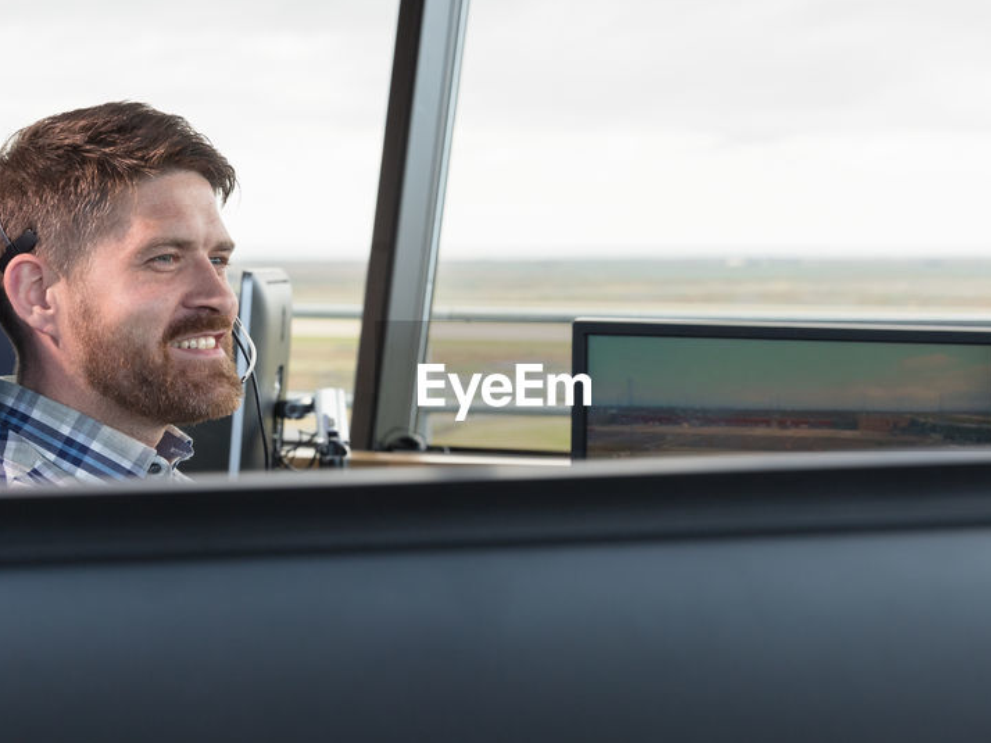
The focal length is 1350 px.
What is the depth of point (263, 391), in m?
2.514
